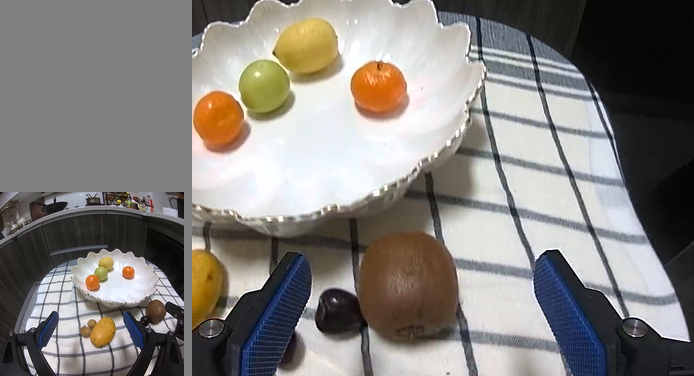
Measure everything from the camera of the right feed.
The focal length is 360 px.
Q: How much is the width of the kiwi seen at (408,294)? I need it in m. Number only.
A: 0.054
